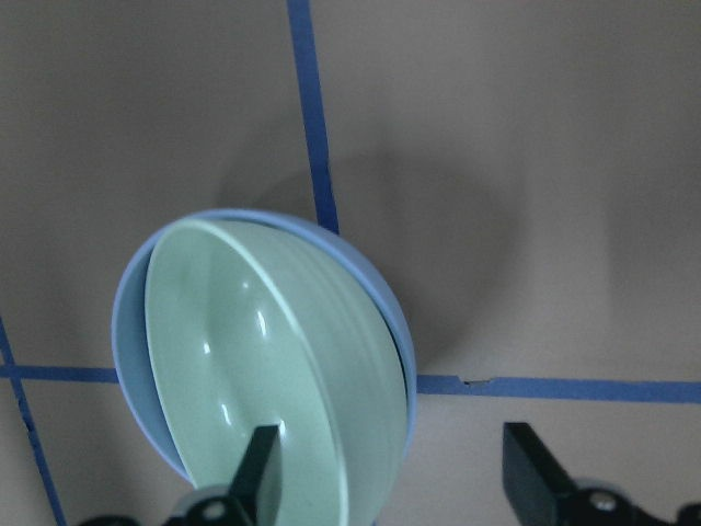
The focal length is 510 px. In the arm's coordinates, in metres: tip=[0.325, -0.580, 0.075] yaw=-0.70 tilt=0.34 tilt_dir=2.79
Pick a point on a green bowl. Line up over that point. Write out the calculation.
Green bowl: at (252, 362)
Where the gripper would land: (392, 443)
Offset right in the picture ≈ -0.084 m
Offset up in the picture ≈ -0.007 m (as if seen from straight overhead; perspective puts the point's pixel above the landing spot)
Picture right, in the arm's axes = (cos(yaw), sin(yaw)) = (cos(-0.70), sin(-0.70)) = (0.765, -0.644)
Picture up, in the arm's axes = (-sin(yaw), cos(yaw)) = (0.644, 0.765)
Move = offset right * picture right + offset up * picture up = -0.084 * (0.765, -0.644) + (-0.007) * (0.644, 0.765) = (-0.069, 0.049) m
Goal = tip + move = (0.325, -0.580) + (-0.069, 0.049) = (0.256, -0.531) m
Distance to move = sqrt((-0.069)^2 + 0.049^2) = 0.085 m
Lined up before the move (within 0.02 m)? 0.085 >= 0.02, so no
